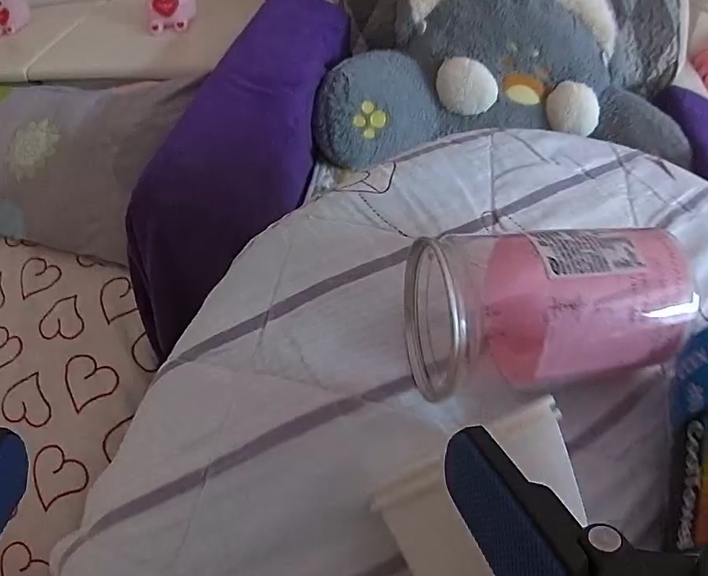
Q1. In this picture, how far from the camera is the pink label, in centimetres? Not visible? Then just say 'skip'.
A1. 18.2 cm

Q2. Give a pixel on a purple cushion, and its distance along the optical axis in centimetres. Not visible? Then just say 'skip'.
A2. (228, 141), 53.9 cm

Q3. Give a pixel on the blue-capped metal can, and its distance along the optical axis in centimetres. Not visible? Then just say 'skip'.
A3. skip

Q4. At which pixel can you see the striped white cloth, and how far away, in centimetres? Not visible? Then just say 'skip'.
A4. (245, 403), 21.0 cm

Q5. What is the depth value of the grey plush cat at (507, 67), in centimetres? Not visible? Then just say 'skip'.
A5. 71.4 cm

